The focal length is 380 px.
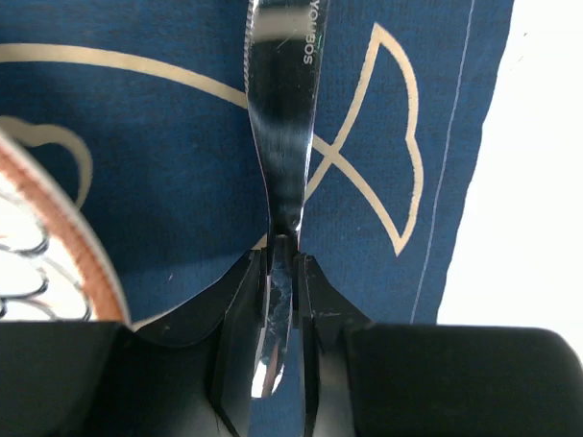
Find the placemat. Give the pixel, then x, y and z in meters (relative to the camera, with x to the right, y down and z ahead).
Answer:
(150, 157), at (-0.047, -0.020, 0.126)

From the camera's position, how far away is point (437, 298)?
0.22 meters

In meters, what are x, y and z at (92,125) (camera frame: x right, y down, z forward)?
(-0.061, -0.029, 0.116)

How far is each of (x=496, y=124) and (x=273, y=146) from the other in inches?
4.75

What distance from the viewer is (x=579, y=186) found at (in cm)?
22.4

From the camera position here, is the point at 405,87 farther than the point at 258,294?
Yes

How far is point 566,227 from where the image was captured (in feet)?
0.79

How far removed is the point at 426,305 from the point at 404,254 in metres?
0.05

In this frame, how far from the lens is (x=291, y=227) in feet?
0.44

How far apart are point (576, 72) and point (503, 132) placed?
0.05m

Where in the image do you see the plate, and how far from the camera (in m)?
(29, 274), 0.119 m

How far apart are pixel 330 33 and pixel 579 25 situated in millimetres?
126

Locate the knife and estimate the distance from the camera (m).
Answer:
(284, 110), 0.112 m

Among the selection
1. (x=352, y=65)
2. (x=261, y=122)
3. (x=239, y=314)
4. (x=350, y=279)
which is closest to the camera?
(x=239, y=314)

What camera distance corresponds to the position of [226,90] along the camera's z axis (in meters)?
0.13

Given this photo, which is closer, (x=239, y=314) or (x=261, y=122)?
(x=239, y=314)

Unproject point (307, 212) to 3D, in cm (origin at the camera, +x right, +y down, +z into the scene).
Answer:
(0.7, -0.2, 15.9)

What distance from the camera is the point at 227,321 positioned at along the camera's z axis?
82 millimetres

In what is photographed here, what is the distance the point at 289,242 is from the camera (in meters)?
0.14

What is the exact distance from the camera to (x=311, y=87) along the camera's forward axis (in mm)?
109
